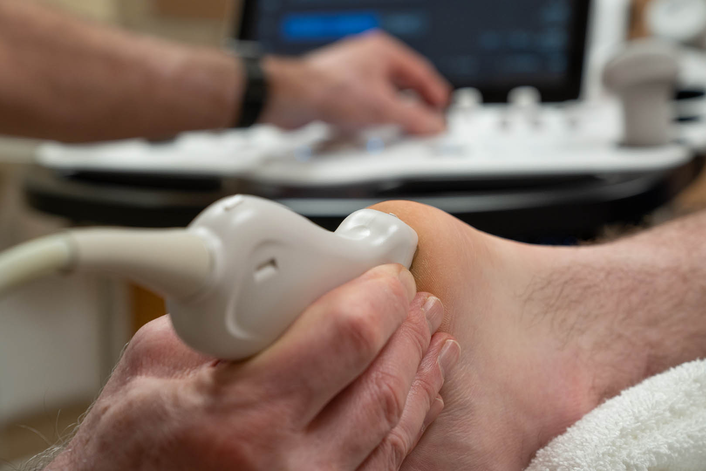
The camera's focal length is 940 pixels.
Is the spot at (666, 324) located more distant from the camera compared to the spot at (371, 62)? Return a boolean.
false
Is the black wristwatch at pixel (253, 92) less than 100 cm from the camera? Return a boolean.
true
the depth at the spot at (674, 14)? Reply in plain English.
In camera coordinates, the spot at (674, 14) has a depth of 109.4 cm.
What depth does the camera see the spot at (227, 322) at? Reply in plain English.
From where the picture was taken, the spot at (227, 322) is about 28.4 cm away.
Please compute the straight-line distance between the spot at (674, 14) and the black wristwatch at pixel (253, 92). Reply in plain English.
The distance from the spot at (674, 14) to the black wristwatch at pixel (253, 92) is 55.9 cm.
How far apart, point to point, are the spot at (371, 62) and the spot at (227, 322)? Reply in plain English.
The straight-line distance between the spot at (371, 62) and the spot at (227, 322) is 64.9 cm.
